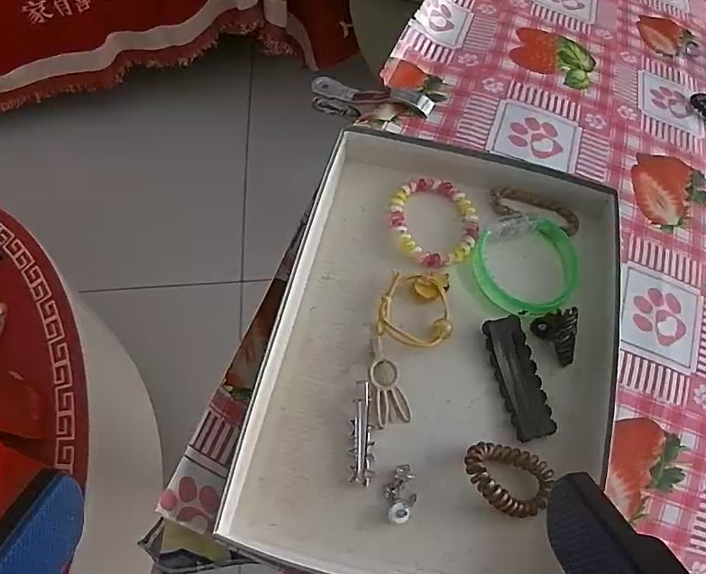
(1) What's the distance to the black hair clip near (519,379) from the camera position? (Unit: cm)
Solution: 33.8 centimeters
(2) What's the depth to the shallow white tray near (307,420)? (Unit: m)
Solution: 0.333 meters
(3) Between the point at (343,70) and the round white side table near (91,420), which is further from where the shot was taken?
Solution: the point at (343,70)
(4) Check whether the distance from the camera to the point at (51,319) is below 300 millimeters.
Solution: no
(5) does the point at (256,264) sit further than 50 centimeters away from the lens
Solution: yes
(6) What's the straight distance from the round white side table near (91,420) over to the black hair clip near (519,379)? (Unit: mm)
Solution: 439 millimeters
